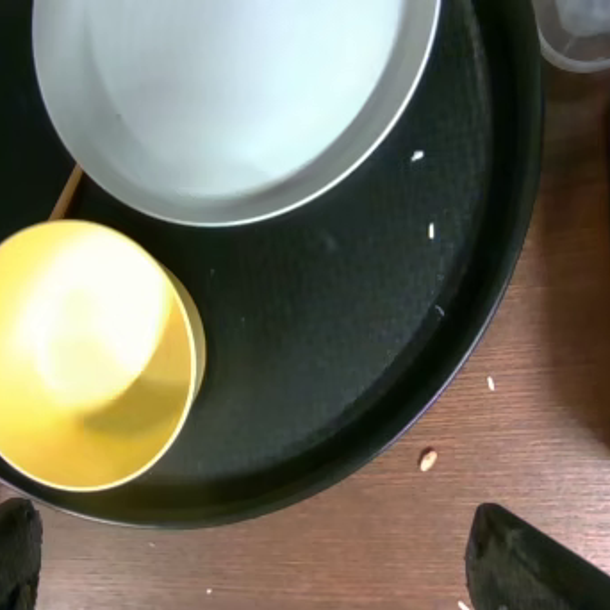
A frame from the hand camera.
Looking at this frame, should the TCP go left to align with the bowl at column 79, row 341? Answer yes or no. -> yes
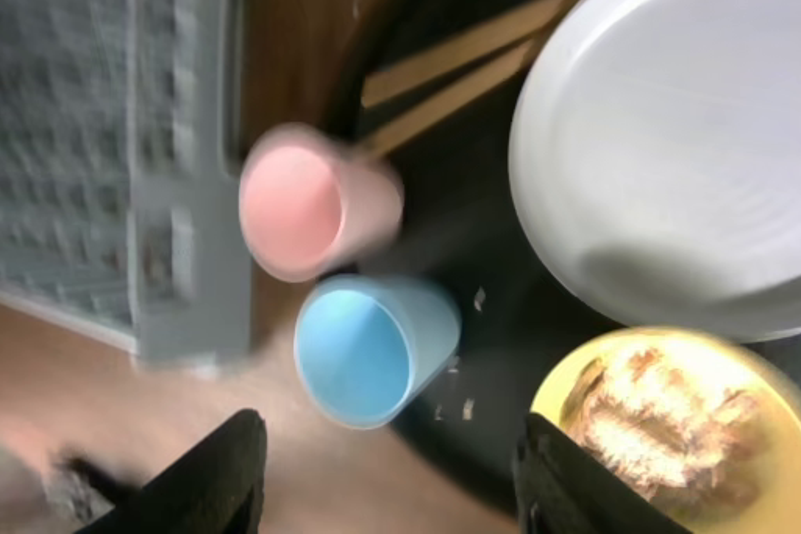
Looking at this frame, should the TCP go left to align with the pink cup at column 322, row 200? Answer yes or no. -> yes
